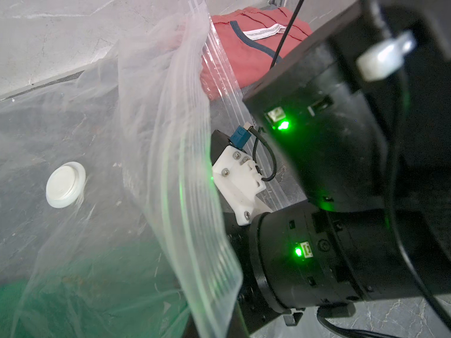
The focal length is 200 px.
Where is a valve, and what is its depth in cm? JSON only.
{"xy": [65, 185], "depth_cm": 25.1}
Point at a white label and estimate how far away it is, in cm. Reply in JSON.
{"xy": [265, 30], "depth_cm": 40.0}
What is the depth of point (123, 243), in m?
0.222
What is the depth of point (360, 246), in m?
0.085
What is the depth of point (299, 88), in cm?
6.5
